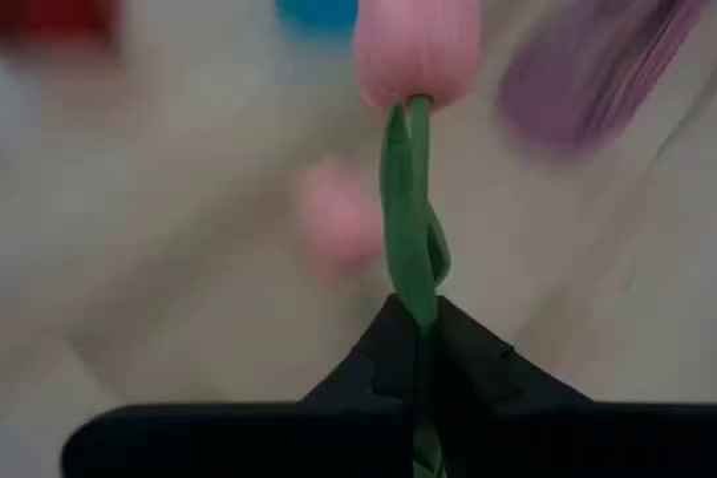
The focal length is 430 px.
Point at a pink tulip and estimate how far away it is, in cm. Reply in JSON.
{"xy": [341, 217], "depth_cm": 19.9}
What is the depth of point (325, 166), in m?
0.21
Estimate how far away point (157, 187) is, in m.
0.19
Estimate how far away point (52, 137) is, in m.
0.19
